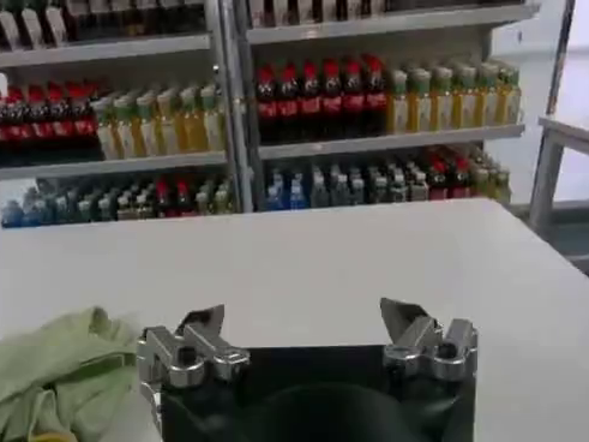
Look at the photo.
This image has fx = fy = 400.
Prompt: What is the true 3D distance from point (74, 260) to point (407, 43) in inches?
Response: Around 55.7 inches.

Prompt: Tell me how far into the scene point (472, 257) sits, measured from the camera. (in inches)
Response: 19.3 inches, roughly.

Prompt: How far away from the viewer does point (79, 396) sit in inches?
Response: 13.0 inches or so.

Prompt: Who's farther from the camera here, point (407, 43) or point (70, 332)?
Response: Point (407, 43), by depth.

Prompt: Can you tell me whether point (128, 186) or point (74, 260) is closer to the camera?
Response: Point (74, 260) is nearer.

Prompt: the depth at point (308, 119) in inches?
Response: Looks like 52.7 inches.

Prompt: Not the pixel distance, the real one: how far is point (308, 119) from point (79, 396) in inches?
Response: roughly 45.0 inches

